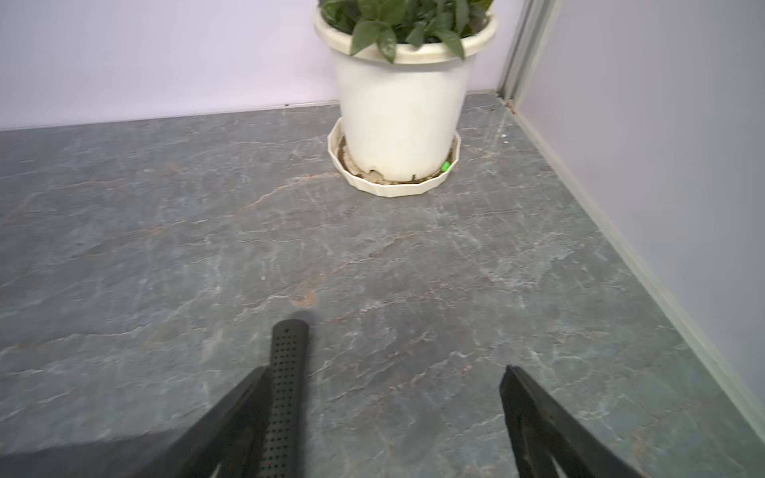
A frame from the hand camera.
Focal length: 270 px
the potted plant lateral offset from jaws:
Right by 1.3 centimeters.
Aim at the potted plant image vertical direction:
Up.
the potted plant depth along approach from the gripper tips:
16.7 centimeters.
